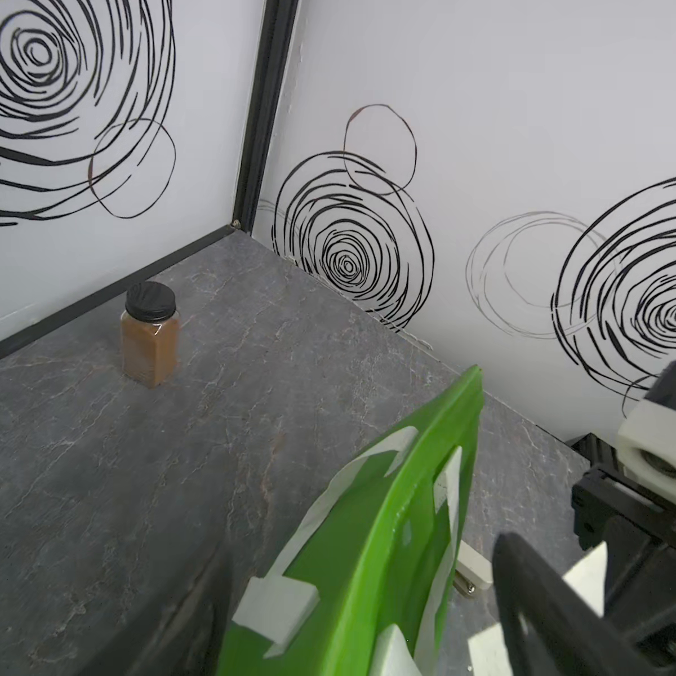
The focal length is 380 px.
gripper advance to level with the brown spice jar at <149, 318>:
0.269 m
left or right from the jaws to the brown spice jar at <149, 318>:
Left
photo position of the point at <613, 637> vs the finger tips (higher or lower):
Lower
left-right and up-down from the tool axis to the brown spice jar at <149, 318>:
Left 0.202 m and down 0.056 m
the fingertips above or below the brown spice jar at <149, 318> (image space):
Below
